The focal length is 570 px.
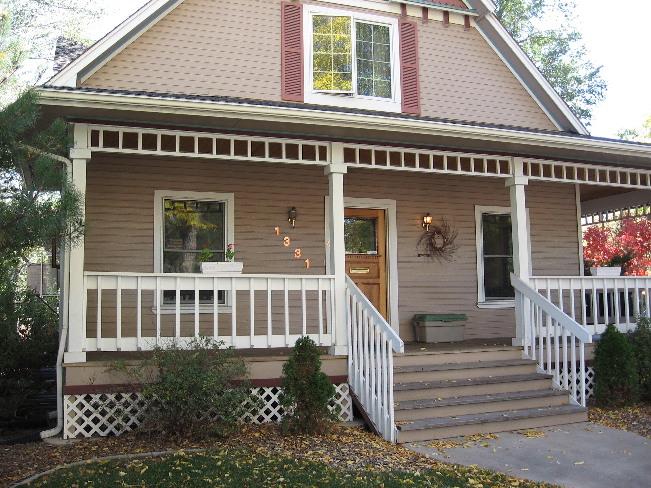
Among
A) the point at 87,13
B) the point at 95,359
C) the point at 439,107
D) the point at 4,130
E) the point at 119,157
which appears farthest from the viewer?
the point at 87,13

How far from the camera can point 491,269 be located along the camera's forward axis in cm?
970

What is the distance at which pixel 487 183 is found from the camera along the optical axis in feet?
32.2

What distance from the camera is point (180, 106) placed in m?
6.11

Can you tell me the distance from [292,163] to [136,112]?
1968 mm

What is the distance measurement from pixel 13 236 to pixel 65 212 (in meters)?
0.38

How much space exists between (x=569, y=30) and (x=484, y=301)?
17.1m

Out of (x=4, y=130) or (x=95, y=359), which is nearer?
(x=4, y=130)

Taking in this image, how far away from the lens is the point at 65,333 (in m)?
6.20

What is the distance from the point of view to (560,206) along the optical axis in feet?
33.7

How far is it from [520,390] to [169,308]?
4.64m

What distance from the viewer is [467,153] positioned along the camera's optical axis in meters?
7.70

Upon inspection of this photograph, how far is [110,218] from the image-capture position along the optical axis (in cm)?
766

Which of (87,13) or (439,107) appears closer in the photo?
(439,107)

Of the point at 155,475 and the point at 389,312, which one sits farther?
the point at 389,312

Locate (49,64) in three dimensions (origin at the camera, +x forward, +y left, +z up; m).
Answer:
(4.86, 2.36, 1.54)

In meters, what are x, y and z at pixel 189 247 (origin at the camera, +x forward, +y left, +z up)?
(8.01, 1.91, -0.05)

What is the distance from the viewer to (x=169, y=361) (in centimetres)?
566

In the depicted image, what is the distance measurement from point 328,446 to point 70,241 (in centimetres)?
301

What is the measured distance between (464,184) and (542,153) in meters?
1.75

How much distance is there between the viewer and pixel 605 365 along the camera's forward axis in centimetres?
721

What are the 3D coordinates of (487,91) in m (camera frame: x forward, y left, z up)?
(9.57, -2.73, 2.57)

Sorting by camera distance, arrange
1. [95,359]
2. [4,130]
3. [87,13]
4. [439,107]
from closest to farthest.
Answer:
[4,130] → [95,359] → [439,107] → [87,13]
